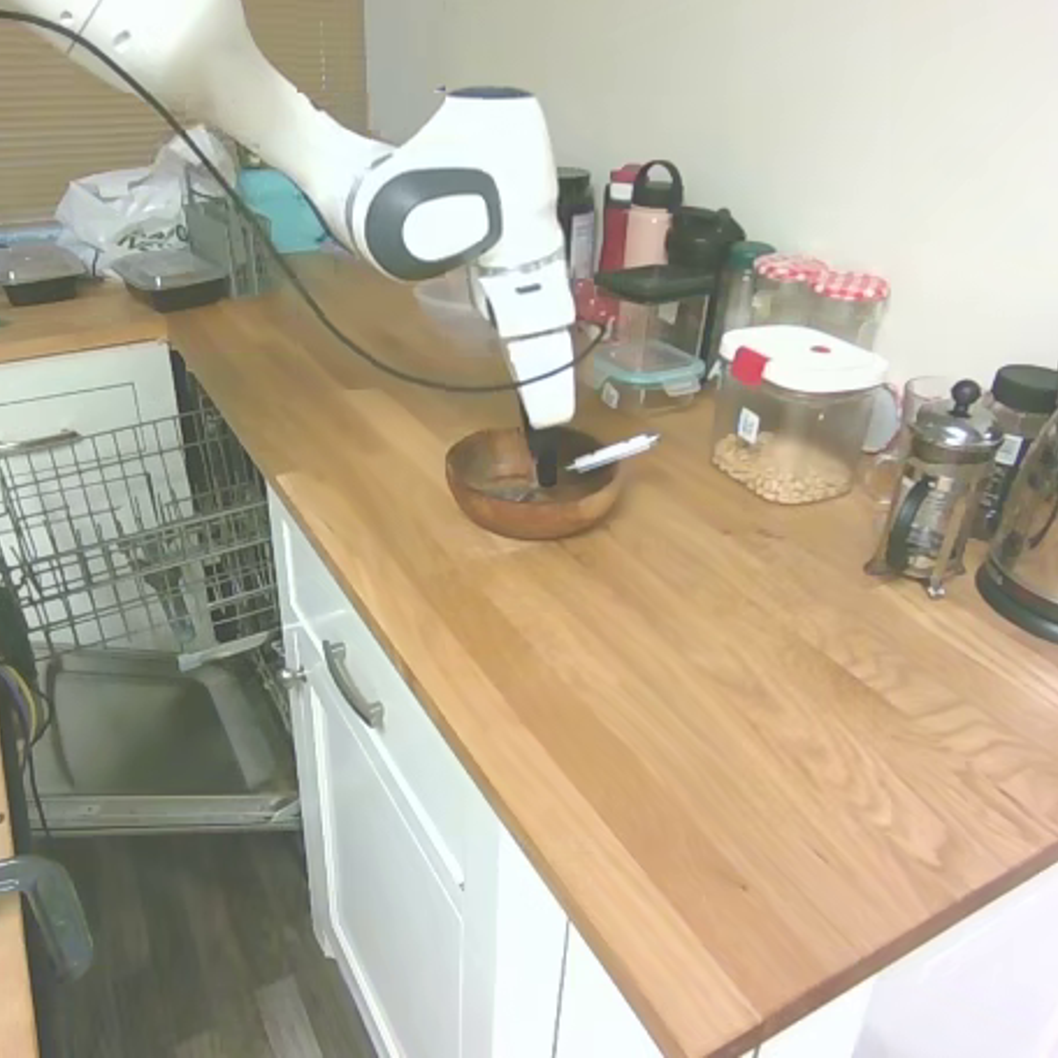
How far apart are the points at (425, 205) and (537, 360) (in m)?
0.150
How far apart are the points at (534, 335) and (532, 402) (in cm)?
5.4
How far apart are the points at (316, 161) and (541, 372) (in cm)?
25.9
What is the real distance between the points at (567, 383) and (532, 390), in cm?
2.9
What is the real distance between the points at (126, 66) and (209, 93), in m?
0.064
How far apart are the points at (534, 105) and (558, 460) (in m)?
0.303
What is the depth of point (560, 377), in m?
0.732
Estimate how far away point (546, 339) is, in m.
0.727
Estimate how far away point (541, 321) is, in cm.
71.7
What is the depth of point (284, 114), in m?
0.720
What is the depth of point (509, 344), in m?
0.731
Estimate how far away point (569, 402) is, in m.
0.742
